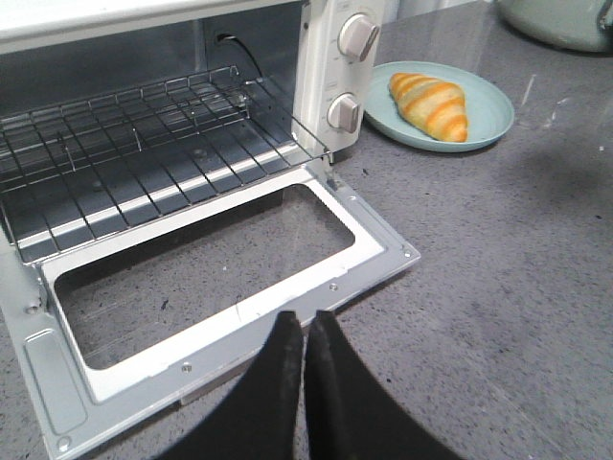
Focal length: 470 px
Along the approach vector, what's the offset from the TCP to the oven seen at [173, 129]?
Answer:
14.9 inches
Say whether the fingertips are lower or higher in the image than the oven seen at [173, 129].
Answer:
Lower
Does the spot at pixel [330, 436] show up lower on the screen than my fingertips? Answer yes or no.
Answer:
Yes
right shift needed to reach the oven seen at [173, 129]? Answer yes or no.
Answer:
No
